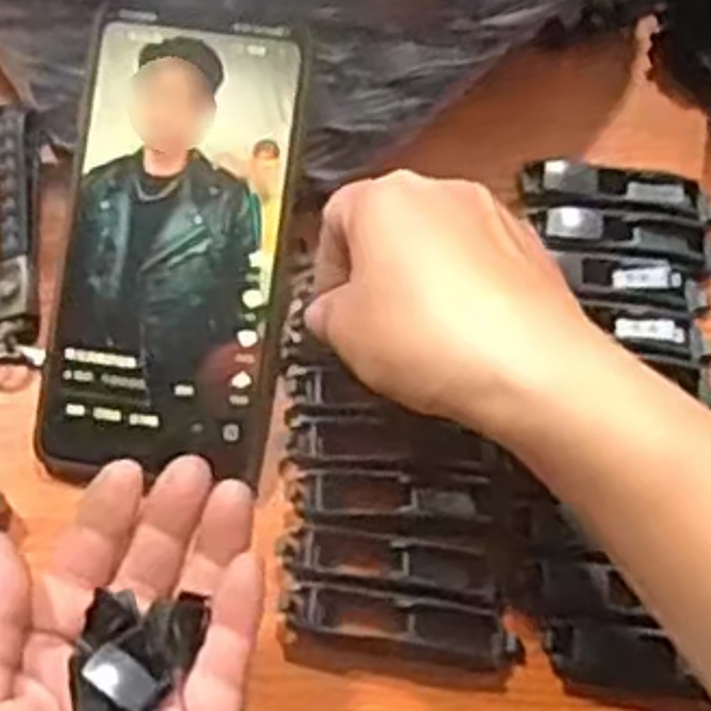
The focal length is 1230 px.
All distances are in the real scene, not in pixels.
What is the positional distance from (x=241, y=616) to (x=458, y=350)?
98mm

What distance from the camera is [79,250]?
1.386 feet

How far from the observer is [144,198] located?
0.423m

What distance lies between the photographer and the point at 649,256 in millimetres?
458

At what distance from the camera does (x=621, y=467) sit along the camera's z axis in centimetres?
31.7

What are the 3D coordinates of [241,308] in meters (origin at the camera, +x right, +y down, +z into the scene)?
(-0.039, -0.016, 0.423)

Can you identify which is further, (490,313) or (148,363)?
(148,363)

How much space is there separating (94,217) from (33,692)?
164mm

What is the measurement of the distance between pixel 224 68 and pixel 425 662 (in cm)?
21.0

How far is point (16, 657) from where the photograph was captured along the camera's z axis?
33.8 cm

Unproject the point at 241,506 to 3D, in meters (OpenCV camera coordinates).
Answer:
(-0.034, 0.043, 0.364)

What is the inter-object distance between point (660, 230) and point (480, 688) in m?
0.176

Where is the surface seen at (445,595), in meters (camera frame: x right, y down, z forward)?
(0.028, 0.077, 0.415)

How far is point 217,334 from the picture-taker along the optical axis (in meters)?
0.423

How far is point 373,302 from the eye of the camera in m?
0.356

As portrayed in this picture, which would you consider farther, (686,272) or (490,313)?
(686,272)

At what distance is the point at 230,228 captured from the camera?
0.422 m

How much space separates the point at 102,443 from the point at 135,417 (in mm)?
14

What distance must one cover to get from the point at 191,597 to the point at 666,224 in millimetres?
227

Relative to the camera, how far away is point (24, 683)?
33.6 centimetres
